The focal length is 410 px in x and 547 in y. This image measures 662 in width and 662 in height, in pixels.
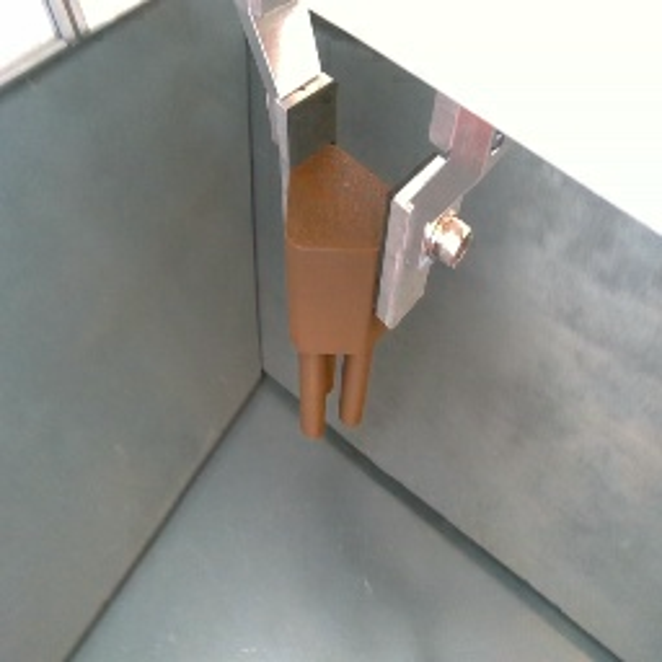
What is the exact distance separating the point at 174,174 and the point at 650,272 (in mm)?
301

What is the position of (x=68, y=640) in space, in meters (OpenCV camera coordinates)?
(-0.153, 0.138, 0.241)

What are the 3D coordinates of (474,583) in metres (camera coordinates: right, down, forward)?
(0.099, 0.123, 0.263)

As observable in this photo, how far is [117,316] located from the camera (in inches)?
10.35

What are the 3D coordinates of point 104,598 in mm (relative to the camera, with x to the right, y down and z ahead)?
(-138, 126, 253)

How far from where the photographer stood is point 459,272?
26.3 cm

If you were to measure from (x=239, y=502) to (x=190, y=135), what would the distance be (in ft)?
0.668

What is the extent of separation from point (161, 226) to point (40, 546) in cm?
16.6

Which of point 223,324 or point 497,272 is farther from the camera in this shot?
point 223,324

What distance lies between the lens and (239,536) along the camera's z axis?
279mm

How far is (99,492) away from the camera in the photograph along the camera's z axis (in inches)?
9.97

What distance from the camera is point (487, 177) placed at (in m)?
0.255

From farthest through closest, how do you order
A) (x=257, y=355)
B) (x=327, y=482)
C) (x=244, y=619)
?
(x=257, y=355) > (x=327, y=482) > (x=244, y=619)

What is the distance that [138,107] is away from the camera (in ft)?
0.899

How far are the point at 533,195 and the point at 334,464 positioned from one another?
0.622 ft

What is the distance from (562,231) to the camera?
0.238m

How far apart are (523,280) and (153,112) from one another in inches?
10.24

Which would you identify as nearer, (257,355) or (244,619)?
(244,619)

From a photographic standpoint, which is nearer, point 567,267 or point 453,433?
point 567,267

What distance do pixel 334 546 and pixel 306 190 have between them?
0.660 feet

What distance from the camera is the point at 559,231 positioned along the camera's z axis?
0.239m

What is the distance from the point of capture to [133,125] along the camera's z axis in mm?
272

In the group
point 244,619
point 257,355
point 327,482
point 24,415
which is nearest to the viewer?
point 24,415
